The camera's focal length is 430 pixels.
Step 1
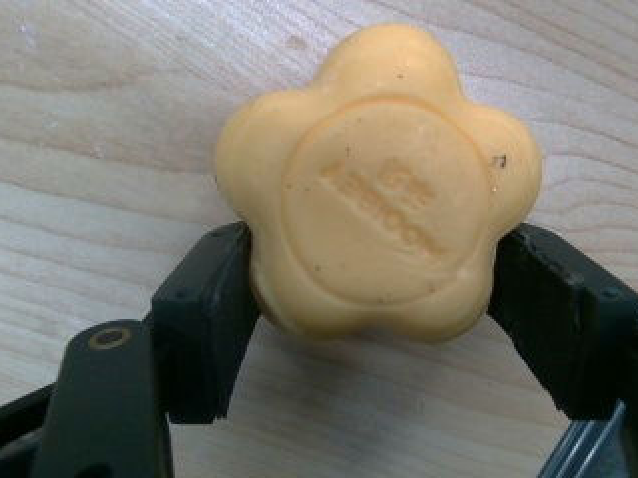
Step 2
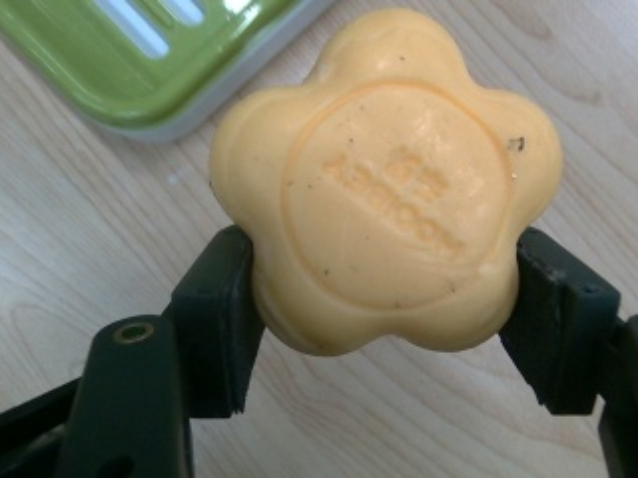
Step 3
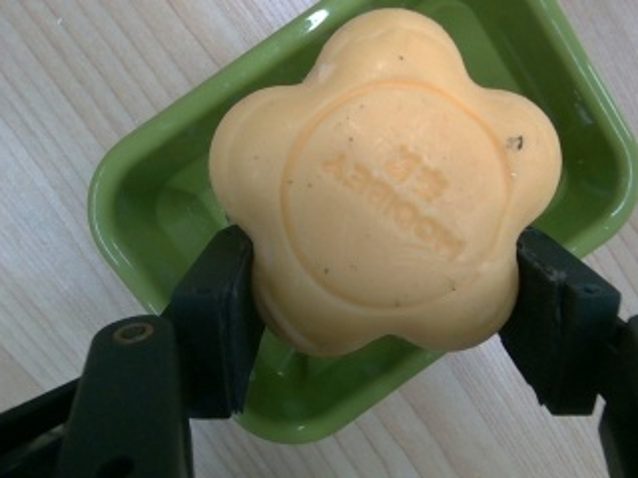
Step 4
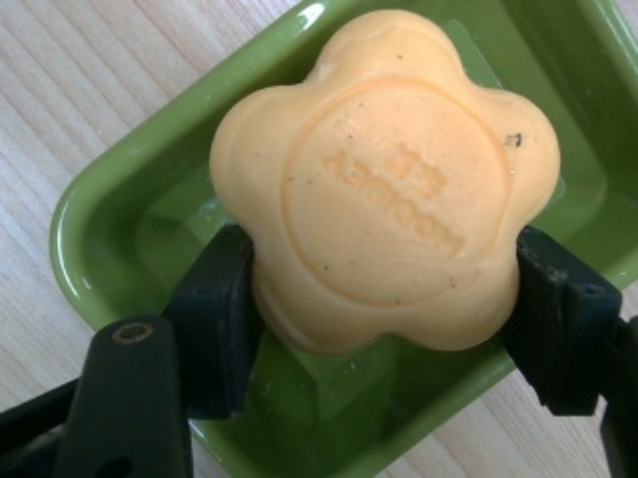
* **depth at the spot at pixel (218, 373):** 7 centimeters
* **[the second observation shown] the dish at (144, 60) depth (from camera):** 16 centimeters
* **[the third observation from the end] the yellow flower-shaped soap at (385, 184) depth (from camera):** 7 centimeters
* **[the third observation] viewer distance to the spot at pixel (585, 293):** 7 centimeters
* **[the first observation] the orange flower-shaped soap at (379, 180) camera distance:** 7 centimeters
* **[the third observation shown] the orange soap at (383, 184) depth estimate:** 7 centimeters
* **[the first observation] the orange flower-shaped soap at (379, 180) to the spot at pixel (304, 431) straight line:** 9 centimeters
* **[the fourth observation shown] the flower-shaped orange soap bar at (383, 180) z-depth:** 7 centimeters
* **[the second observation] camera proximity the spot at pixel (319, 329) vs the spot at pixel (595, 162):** The spot at pixel (319, 329)
